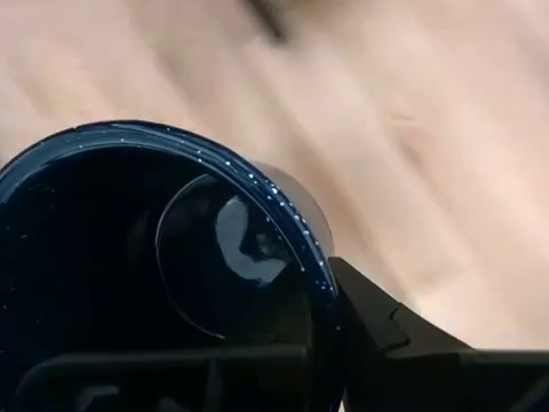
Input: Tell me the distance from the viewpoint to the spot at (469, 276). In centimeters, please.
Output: 21.6
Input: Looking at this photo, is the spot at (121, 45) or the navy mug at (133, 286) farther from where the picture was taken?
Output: spot at (121, 45)
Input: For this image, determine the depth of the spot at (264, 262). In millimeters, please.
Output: 145
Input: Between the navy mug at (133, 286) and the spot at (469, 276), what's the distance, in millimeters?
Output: 187
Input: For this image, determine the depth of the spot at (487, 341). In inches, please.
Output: 8.5
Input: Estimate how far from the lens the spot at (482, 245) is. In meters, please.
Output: 0.213
